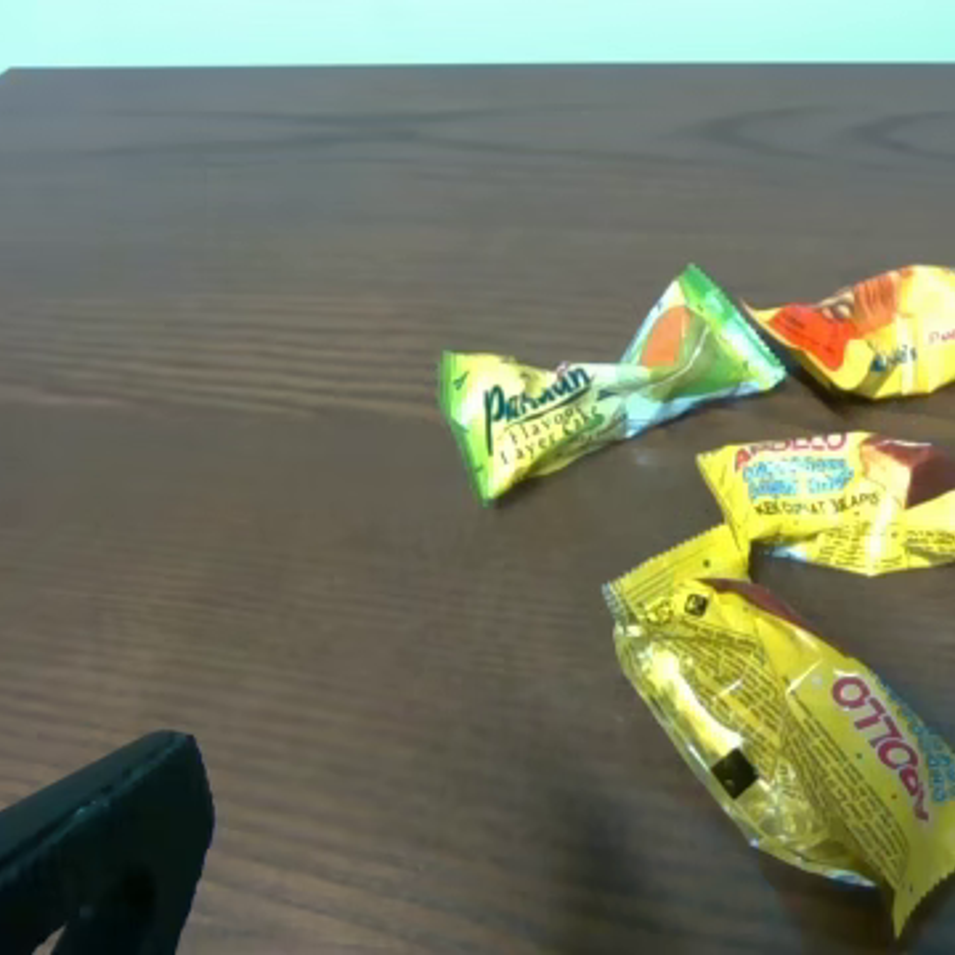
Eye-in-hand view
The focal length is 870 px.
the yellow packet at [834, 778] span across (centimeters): 4.9
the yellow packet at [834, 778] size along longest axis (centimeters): 10.4
